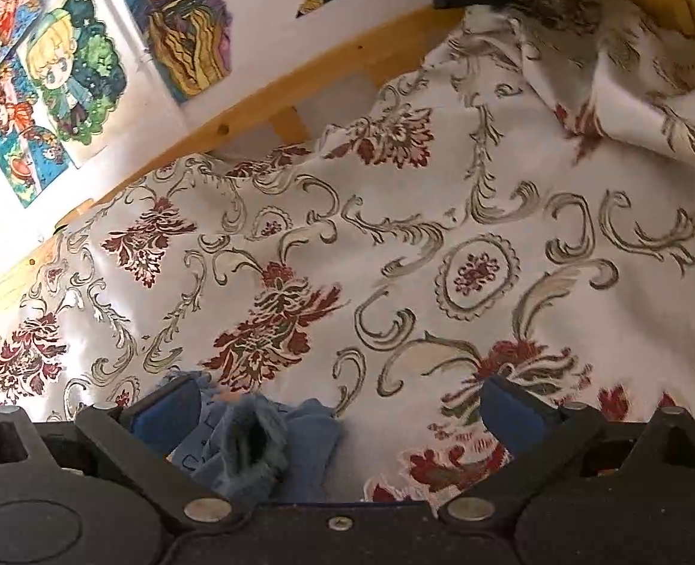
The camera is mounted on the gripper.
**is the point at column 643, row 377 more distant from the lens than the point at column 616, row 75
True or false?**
false

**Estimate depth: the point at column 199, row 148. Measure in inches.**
approximately 30.6 inches

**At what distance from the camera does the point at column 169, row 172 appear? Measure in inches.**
approximately 27.7 inches

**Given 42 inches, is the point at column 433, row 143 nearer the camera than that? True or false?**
true

